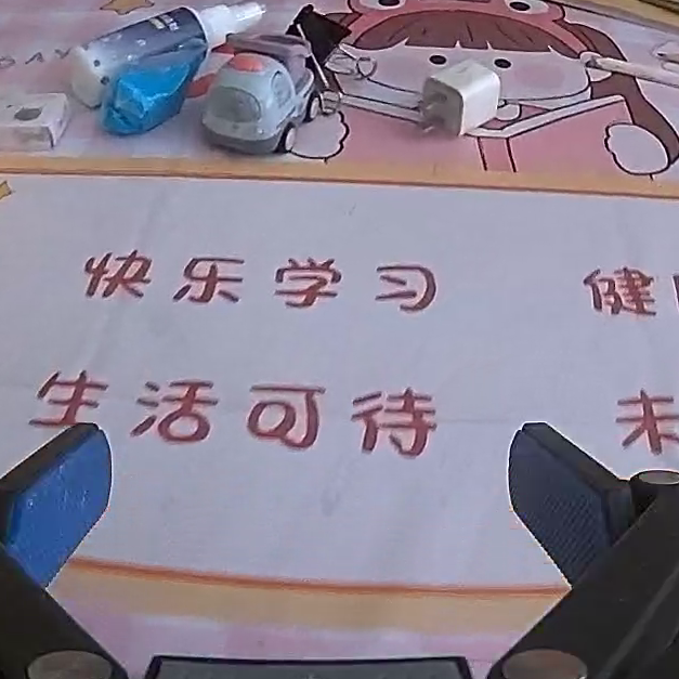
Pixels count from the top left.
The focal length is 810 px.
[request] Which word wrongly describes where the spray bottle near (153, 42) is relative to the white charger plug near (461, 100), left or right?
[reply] right
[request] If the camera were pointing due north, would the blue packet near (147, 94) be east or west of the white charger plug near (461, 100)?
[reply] west
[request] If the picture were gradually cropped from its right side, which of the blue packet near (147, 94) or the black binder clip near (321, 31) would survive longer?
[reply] the blue packet
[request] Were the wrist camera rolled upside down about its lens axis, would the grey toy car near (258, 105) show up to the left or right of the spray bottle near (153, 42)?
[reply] left
